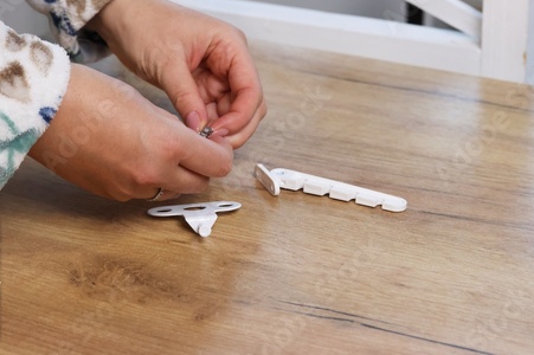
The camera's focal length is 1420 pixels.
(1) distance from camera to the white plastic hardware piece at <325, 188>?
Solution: around 859 millimetres
